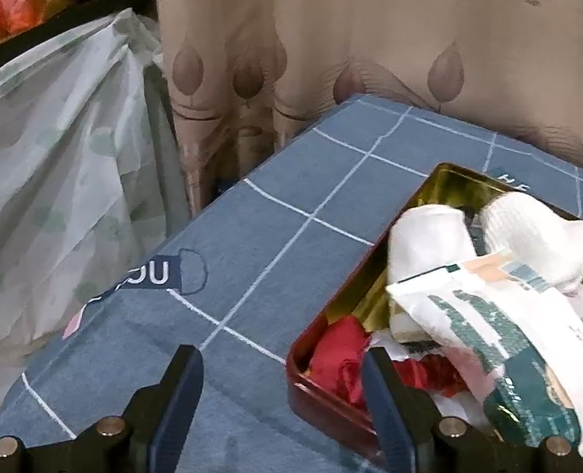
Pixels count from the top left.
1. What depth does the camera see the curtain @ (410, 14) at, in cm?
The curtain @ (410, 14) has a depth from the camera of 41.8 centimeters.
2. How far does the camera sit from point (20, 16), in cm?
Measured from the camera, point (20, 16) is 43.0 centimeters away.
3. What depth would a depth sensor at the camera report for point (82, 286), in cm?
The range from the camera to point (82, 286) is 59.1 centimeters.
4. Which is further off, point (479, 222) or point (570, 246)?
As for point (479, 222) and point (570, 246), the farther away is point (479, 222).
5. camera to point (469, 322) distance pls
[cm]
The camera sees point (469, 322) at a depth of 16.0 centimeters.
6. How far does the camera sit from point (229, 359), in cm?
From the lens, point (229, 359) is about 22.8 centimeters away.
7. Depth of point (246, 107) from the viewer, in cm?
The camera's distance to point (246, 107) comes out to 67.1 centimeters.
